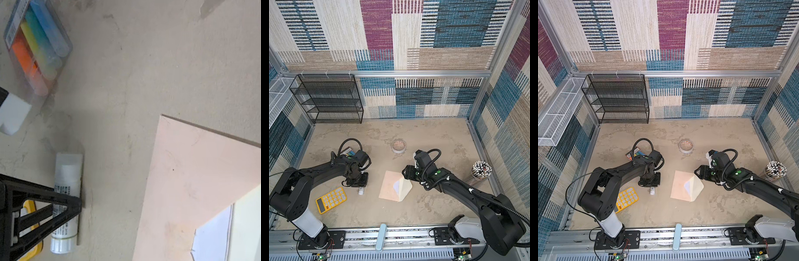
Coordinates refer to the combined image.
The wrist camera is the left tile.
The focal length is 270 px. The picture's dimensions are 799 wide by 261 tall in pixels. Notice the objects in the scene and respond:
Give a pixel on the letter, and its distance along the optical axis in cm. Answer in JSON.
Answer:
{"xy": [211, 252], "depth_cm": 18.8}

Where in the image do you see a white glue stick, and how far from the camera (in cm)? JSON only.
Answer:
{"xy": [67, 171], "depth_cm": 32.4}

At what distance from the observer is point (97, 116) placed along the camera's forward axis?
0.308 metres

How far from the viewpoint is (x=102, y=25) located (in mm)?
308

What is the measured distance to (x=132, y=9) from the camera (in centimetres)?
27.2

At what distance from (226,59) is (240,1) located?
1.58 inches

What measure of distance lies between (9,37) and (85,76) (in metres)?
0.171

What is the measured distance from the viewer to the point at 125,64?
0.907 ft

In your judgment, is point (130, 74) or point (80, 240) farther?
point (80, 240)

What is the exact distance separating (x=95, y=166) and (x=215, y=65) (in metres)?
0.171

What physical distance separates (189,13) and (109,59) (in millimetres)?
106

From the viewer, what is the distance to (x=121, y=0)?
0.936ft

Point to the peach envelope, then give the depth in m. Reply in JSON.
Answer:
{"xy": [192, 183], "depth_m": 0.205}

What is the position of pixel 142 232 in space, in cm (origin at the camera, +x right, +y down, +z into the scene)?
(1.2, 8.6, 24.8)

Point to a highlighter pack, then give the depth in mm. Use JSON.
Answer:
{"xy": [36, 36], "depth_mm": 390}

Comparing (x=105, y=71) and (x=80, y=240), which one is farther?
(x=80, y=240)

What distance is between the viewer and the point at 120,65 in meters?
0.282

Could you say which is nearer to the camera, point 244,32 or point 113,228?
point 244,32

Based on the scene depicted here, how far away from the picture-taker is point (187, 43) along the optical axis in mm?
217

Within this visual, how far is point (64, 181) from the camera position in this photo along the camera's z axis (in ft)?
1.063

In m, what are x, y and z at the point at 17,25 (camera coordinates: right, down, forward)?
(-0.141, -0.132, 0.426)
